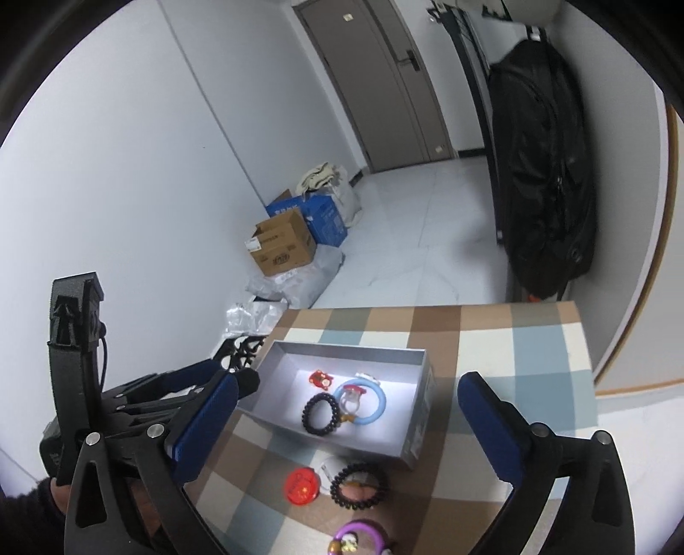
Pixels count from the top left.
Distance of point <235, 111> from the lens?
108.5 cm
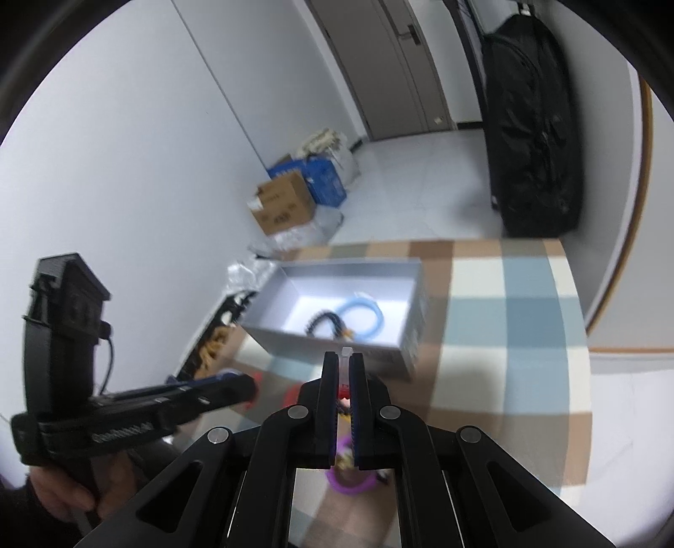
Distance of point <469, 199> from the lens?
108.4 cm
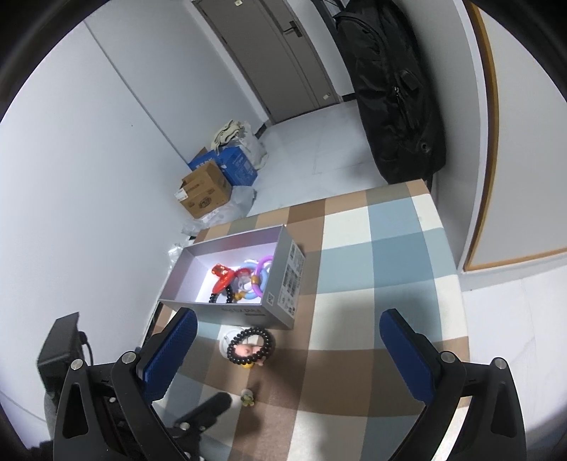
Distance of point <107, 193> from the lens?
78.0 cm
